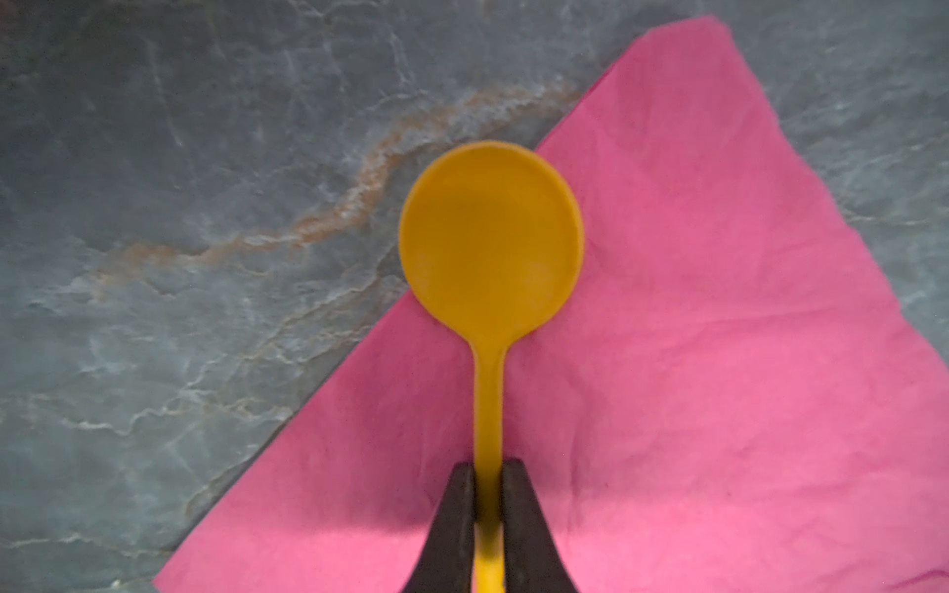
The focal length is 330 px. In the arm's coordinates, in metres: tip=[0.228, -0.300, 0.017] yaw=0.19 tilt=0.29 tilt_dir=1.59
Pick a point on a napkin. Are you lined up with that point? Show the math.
Napkin: pixel (719, 360)
Going straight down, the gripper lands at: (477, 473)
Offset right in the picture ≈ 0.067 m
Offset up in the picture ≈ 0.033 m
Picture right, in the arm's axes = (cos(yaw), sin(yaw)) = (cos(0.19), sin(0.19)) = (0.982, 0.189)
Picture up, in the arm's axes = (-sin(yaw), cos(yaw)) = (-0.189, 0.982)
Move = offset right * picture right + offset up * picture up = 0.067 * (0.982, 0.189) + 0.033 * (-0.189, 0.982) = (0.060, 0.045) m
Goal = tip + move = (0.228, -0.300) + (0.060, 0.045) = (0.288, -0.255) m
Length of the move = sqrt(0.060^2 + 0.045^2) = 0.075 m
Lined up (within 0.02 m)? 0.075 >= 0.02, so no
